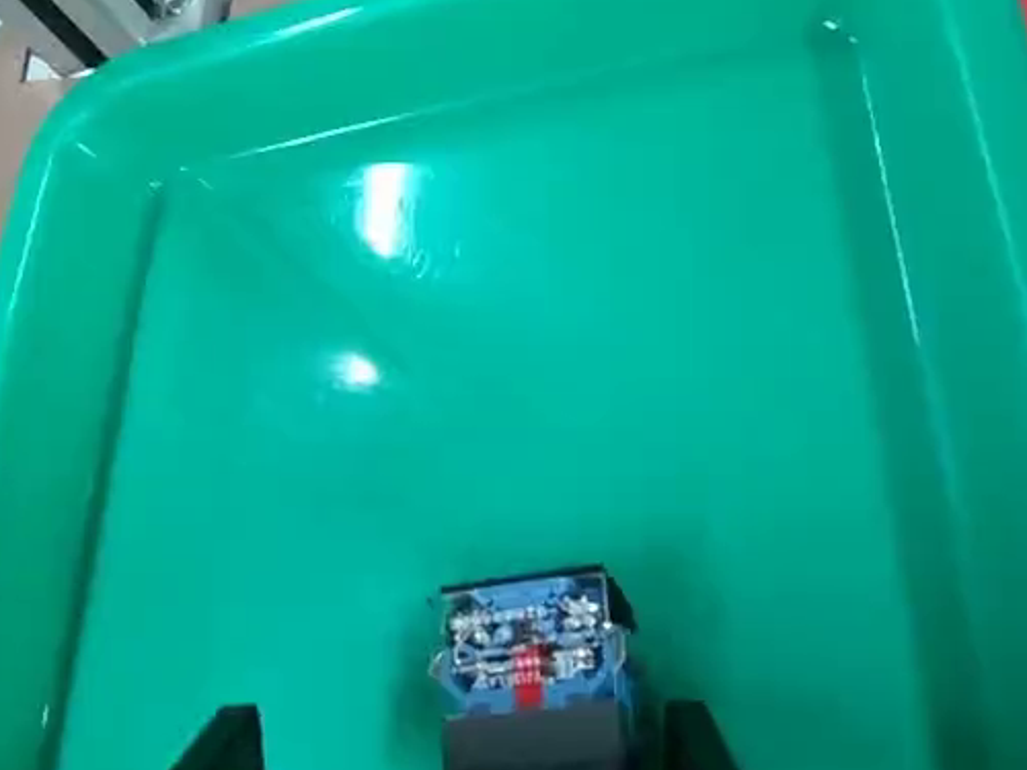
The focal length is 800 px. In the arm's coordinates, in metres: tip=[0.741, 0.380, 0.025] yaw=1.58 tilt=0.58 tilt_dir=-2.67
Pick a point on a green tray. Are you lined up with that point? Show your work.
Green tray: at (471, 419)
Where the gripper would land: (470, 721)
Gap right in the picture ≈ -0.005 m
Gap up in the picture ≈ 0.071 m
Picture right, in the arm's axes = (cos(yaw), sin(yaw)) = (cos(1.58), sin(1.58)) = (-0.009, 1.000)
Picture up, in the arm's axes = (-sin(yaw), cos(yaw)) = (-1.000, -0.009)
Move = gap right × picture right + gap up × picture up = -0.005 × (-0.009, 1.000) + 0.071 × (-1.000, -0.009) = (-0.071, -0.006) m
New position = tip + move = (0.741, 0.380) + (-0.071, -0.006) = (0.670, 0.374) m
Distance to move = √((-0.071)² + (-0.006)²) = 0.071 m
Lined up (within 0.02 m)? 0.071 ≥ 0.02, so no
